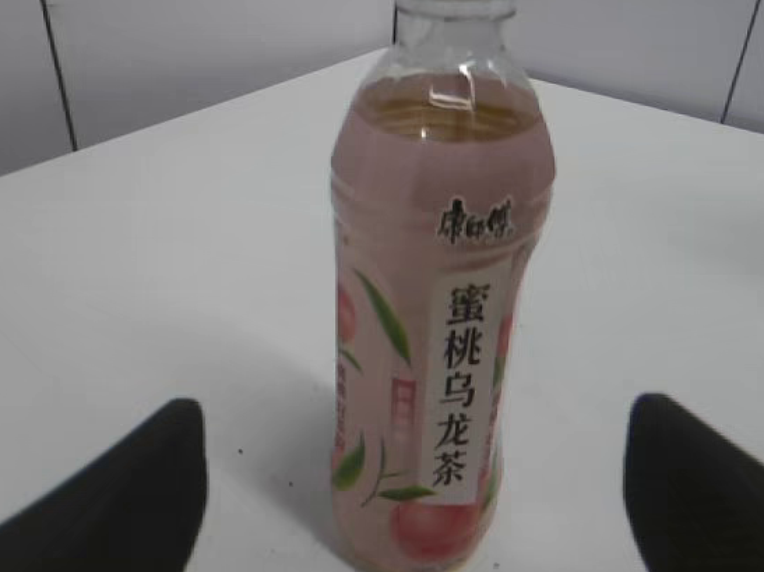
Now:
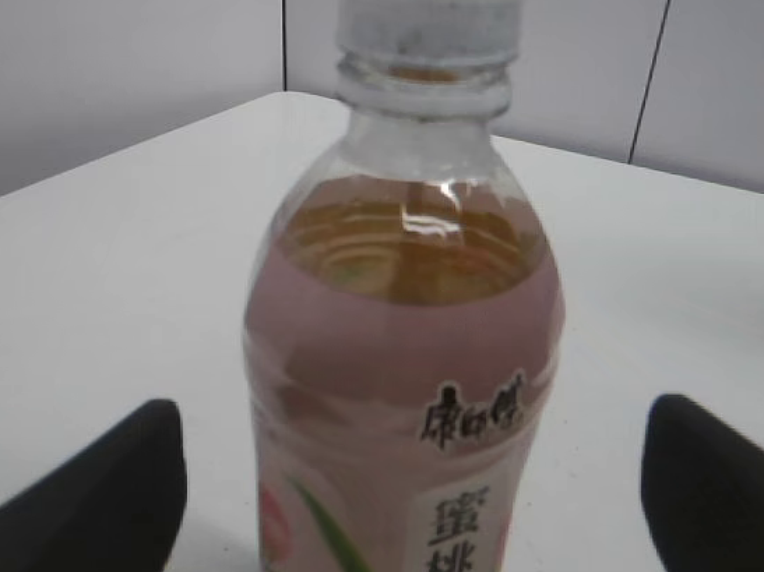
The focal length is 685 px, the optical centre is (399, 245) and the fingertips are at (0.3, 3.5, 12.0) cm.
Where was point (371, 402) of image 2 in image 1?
[405, 206]
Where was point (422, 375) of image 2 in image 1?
[439, 189]
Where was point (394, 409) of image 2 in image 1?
[420, 211]
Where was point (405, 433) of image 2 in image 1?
[427, 229]
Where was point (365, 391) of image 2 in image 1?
[402, 198]
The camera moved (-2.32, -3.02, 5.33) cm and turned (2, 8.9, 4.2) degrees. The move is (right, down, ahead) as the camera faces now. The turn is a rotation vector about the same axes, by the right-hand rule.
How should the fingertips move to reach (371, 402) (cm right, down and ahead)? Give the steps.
In image 1: (405, 206)
Lens distortion: small
Without the rotation = (405, 206) rotated by (-2, -8.9, -4.2) degrees = (296, 233)
Parallax in y = 233 − 402 = -169 px
Pixels from centre = 233 − 245 = -12 px
Depth = (focal length × move down − pixels from centre × move ahead) ÷ parallax = (685 × (-3.02) − (-12) × 5.33) ÷ (-169) = (-2068.7 − (-63.96)) ÷ (-169) = -2004.74 ÷ (-169) = 11.9 cm
Right of the camera = (x − centre x) × depth ÷ focal length = (371 − 399) × 11.9 ÷ 685 = -0.5 cm
Down from the camera = (y − centre y) × depth ÷ focal length = (402 − 245) × 11.9 ÷ 685 = 2.7 cm
From the fingertips = (right, down, depth) − fingertips = (-0.5, 2.7, 11.9) − (0.3, 3.5, 12.0) = (-0.8, -0.8, -0.1) cm
Between the fingers? yes
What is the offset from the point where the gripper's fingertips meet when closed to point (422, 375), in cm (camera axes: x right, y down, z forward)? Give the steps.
In image 1: (439, 189)
Lens distortion: small
Without the rotation = (439, 189) rotated by (-2, -8.9, -4.2) degrees = (329, 214)
Parallax in y = 214 − 375 = -161 px
Pixels from centre = 214 − 245 = -31 px
Depth = (focal length × move down − pixels from centre × move ahead) ÷ parallax = (685 × (-3.02) − (-31) × 5.33) ÷ (-161) = (-2068.7 − (-165.23)) ÷ (-161) = -1903.47 ÷ (-161) = 11.8 cm
Right of the camera = (x − centre x) × depth ÷ focal length = (422 − 399) × 11.8 ÷ 685 = 0.4 cm
Down from the camera = (y − centre y) × depth ÷ focal length = (375 − 245) × 11.8 ÷ 685 = 2.2 cm
From the fingertips = (right, down, depth) − fingertips = (0.4, 2.2, 11.8) − (0.3, 3.5, 12.0) = (0.1, -1.3, -0.2) cm
Between the fingers? maybe
